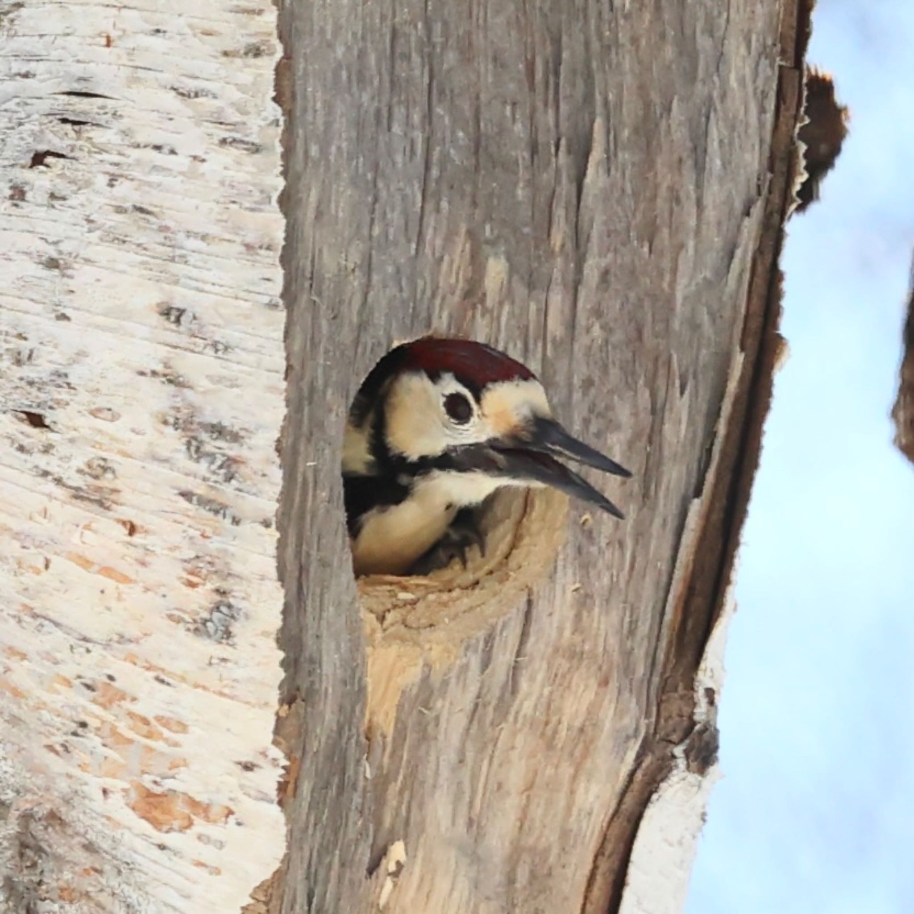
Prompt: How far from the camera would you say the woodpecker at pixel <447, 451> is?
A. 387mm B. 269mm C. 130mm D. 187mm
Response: A. 387mm

